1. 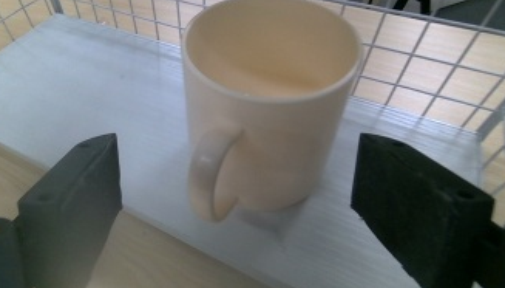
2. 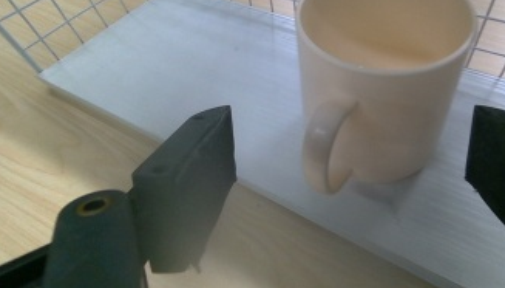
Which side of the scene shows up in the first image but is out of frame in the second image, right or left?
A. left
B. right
B
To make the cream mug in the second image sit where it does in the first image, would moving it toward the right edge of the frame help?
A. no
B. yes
A
